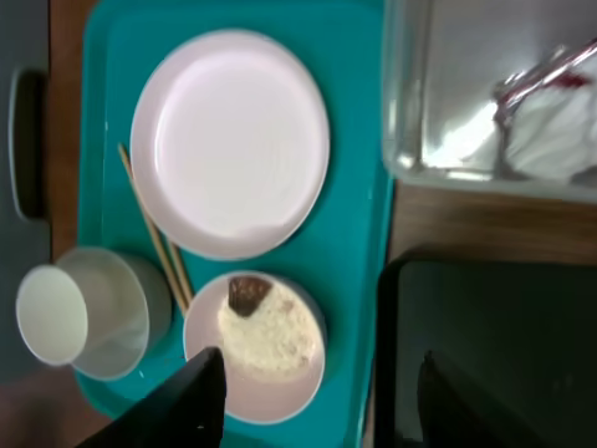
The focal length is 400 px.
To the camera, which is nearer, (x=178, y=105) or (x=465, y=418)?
(x=465, y=418)

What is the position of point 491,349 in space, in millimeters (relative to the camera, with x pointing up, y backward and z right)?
(-93, -293, 145)

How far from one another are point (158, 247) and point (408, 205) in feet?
0.770

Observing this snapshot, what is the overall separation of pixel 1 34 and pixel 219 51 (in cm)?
21.9

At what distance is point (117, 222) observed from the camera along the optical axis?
41.0cm

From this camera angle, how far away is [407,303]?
314 millimetres

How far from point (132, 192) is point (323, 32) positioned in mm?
233

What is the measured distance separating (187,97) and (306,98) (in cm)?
11.4

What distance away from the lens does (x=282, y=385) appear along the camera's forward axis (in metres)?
0.345

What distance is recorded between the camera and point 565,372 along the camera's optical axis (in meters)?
0.276

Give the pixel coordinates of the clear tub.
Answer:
(448, 148)

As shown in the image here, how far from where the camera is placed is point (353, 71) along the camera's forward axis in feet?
1.033

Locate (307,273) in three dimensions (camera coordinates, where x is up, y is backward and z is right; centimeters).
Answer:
(-4.2, -34.3, 0.8)

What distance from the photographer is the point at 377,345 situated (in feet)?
1.012

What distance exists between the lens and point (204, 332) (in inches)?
13.86

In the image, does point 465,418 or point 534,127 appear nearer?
point 465,418

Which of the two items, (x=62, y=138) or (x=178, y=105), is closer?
(x=178, y=105)

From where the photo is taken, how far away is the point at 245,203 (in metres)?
0.352
